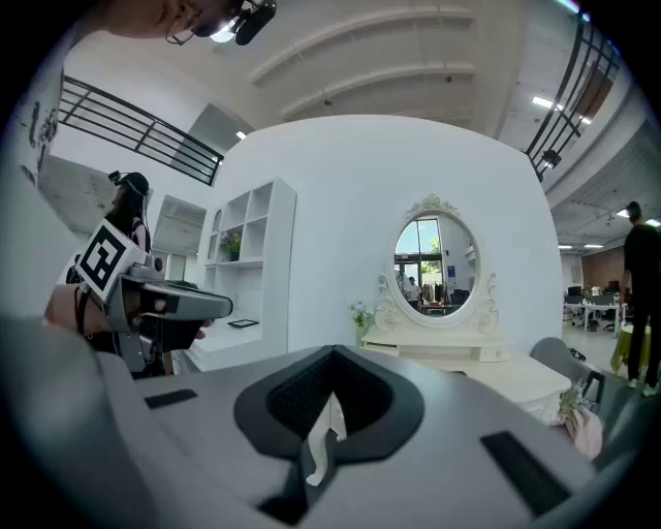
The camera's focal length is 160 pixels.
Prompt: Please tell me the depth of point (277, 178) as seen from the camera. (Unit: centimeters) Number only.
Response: 105.0

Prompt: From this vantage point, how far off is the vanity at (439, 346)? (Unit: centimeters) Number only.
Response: 56.5

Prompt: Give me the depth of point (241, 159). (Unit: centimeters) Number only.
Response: 192.1

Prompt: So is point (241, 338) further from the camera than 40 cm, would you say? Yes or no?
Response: Yes

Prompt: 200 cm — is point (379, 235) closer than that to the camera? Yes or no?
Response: Yes

